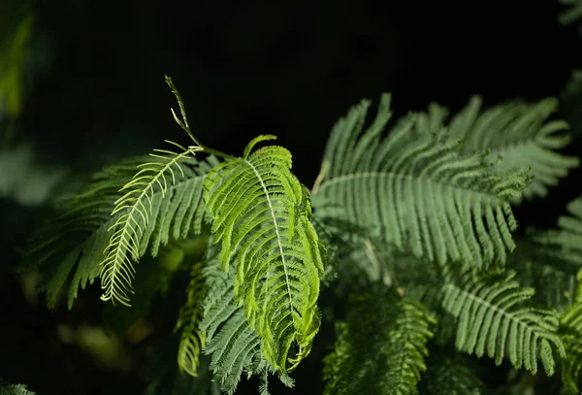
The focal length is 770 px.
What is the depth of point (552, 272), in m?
0.41
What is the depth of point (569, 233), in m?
0.43
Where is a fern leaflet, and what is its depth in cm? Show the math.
Position in the image: (269, 248)
Edge pixels: (247, 146), (296, 365)
Size in pixels = √((296 - 247)² + (365 - 146)²) = 224 px
Actual size ≈ 9.0 cm
Distance from the camera = focal length · actual size / size in pixels = 770 · 9.0 / 224 = 30.9 cm
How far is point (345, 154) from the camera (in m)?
0.41
